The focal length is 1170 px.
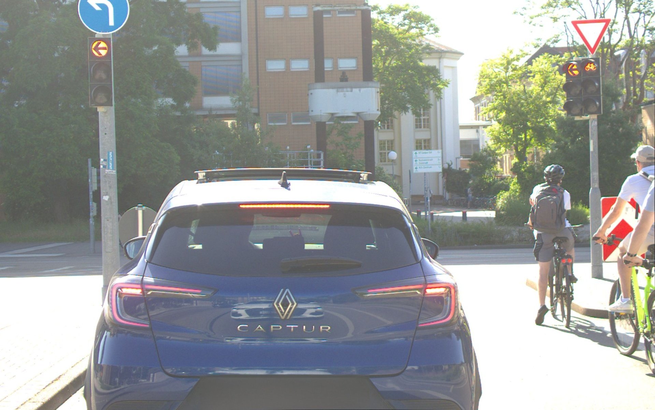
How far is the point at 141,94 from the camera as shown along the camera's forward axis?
53450 millimetres

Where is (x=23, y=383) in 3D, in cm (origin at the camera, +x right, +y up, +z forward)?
(-218, -131, 843)

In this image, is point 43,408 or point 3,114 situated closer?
point 43,408

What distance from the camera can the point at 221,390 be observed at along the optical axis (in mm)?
4874

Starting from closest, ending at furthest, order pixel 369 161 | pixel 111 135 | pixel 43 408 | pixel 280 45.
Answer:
pixel 43 408 < pixel 111 135 < pixel 369 161 < pixel 280 45

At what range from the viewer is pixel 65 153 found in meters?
50.5

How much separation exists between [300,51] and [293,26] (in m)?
1.78

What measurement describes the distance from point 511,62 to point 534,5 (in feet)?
34.2

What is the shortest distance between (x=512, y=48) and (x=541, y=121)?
6013mm

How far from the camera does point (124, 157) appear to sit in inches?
2097

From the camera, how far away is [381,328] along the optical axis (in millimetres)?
4904

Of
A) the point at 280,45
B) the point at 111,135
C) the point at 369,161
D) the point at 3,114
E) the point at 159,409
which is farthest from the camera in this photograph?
the point at 280,45

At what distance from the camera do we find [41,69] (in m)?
50.4

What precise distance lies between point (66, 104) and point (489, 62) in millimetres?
34435

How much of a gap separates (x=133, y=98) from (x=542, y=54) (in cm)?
2596

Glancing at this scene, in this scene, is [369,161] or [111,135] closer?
[111,135]

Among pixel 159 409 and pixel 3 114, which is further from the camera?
pixel 3 114

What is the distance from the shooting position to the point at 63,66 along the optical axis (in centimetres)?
5086

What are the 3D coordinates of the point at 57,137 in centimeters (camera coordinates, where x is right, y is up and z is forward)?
(-1164, 272, 5078)

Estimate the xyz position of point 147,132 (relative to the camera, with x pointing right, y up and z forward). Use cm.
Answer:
(-798, 307, 5258)

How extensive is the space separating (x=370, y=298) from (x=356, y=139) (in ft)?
211

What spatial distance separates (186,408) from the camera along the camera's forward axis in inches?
191

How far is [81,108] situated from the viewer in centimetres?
5254
